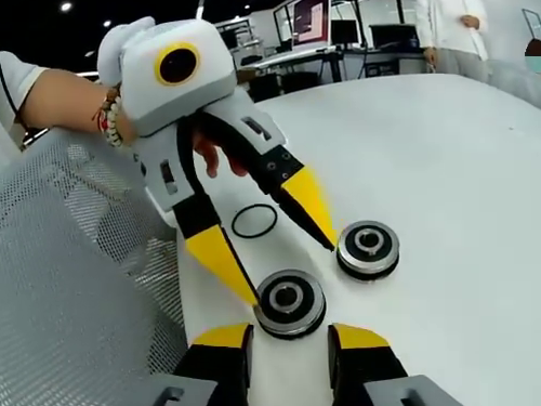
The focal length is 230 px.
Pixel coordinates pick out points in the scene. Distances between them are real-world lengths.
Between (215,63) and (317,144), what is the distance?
0.202 metres

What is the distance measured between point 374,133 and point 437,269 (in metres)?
0.227

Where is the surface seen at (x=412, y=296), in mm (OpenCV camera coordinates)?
(89, 59, 117)

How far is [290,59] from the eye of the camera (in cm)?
58.4

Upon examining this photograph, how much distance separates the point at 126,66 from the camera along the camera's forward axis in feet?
0.315

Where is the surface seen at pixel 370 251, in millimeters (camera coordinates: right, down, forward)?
(62, 30, 130)

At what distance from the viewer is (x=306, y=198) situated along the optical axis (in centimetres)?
12.9

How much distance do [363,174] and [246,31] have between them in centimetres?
536.1

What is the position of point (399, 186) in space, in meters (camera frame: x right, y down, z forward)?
(0.125, -0.017, 0.197)

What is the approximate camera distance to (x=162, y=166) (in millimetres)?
132

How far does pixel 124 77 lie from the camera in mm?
98

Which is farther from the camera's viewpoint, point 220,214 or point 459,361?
point 220,214

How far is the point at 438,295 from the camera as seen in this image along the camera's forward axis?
11.0 centimetres

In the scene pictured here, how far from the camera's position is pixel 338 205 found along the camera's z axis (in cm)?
19.9

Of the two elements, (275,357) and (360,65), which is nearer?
(275,357)

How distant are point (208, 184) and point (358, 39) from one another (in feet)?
9.143

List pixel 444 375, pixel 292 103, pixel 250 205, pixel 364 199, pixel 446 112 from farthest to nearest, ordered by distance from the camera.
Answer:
1. pixel 292 103
2. pixel 446 112
3. pixel 250 205
4. pixel 364 199
5. pixel 444 375

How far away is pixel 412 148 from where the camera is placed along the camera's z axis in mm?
245

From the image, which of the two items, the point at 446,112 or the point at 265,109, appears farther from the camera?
the point at 265,109

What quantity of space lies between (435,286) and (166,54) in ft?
0.723

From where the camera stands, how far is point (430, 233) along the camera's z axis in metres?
0.148

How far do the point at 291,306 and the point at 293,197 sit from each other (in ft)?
0.201

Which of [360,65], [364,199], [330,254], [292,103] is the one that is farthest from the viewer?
[360,65]
